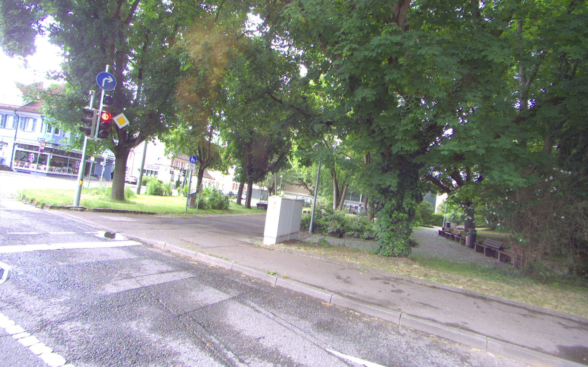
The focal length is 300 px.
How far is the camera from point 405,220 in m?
8.46

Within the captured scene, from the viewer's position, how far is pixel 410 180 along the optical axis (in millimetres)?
8326

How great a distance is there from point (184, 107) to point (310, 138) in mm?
5189

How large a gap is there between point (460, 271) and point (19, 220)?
1150 cm

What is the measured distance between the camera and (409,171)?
8480 mm

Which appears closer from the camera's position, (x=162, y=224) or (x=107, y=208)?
(x=162, y=224)

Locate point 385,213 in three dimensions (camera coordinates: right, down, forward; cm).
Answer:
(249, 58, 838)

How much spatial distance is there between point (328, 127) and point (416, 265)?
16.2ft

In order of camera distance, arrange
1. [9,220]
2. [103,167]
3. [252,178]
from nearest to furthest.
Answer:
[9,220] < [252,178] < [103,167]

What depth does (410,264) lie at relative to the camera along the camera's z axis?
7845mm

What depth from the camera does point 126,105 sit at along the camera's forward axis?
47.0ft

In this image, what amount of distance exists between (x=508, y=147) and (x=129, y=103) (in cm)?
1523

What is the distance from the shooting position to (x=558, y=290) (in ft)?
23.1

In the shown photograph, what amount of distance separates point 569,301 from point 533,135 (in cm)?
341

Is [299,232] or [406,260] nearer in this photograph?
[406,260]

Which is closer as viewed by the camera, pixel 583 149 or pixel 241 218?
pixel 583 149

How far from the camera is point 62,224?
779 centimetres

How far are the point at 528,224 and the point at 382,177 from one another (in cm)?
395

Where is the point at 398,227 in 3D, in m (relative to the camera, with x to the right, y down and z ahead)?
(2.90, 0.99, 8.50)

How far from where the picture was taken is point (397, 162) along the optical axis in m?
7.90

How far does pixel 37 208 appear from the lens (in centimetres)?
1003

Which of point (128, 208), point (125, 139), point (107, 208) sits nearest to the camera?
point (107, 208)

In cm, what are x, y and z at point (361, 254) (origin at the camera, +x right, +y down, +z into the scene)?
(188, 172, 853)
